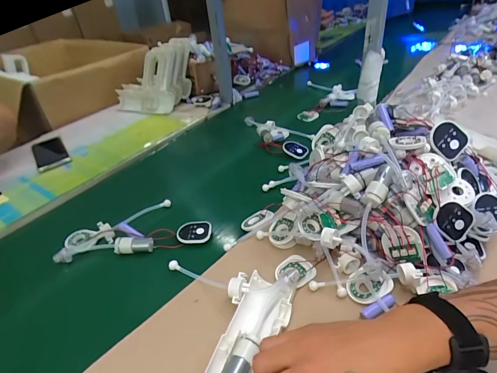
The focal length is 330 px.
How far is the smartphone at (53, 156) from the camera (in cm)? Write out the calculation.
Edge pixels: (35, 160), (66, 149)
Actual size across the view ≈ 8.4 cm
Apparent size = sqrt((66 - 35)^2 + (160 - 149)^2) = 33 px
Distance from the camera = focal length * actual size / apparent size = 330 * 8.4 / 33 = 84.0 cm
